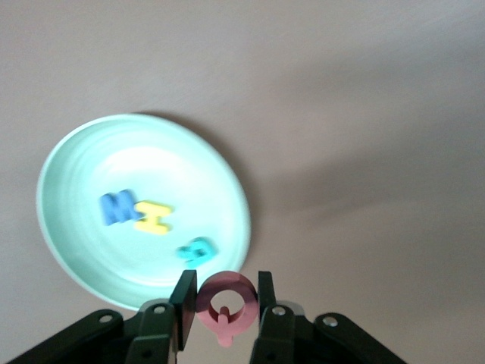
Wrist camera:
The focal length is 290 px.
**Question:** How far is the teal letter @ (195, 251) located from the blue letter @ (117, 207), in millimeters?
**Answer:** Approximately 87 millimeters

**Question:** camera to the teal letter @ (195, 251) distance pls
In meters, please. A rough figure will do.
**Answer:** Approximately 0.29 meters

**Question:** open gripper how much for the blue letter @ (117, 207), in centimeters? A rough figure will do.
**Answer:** Approximately 4 centimeters

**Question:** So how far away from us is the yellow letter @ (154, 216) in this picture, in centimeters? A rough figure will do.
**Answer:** Approximately 29 centimeters

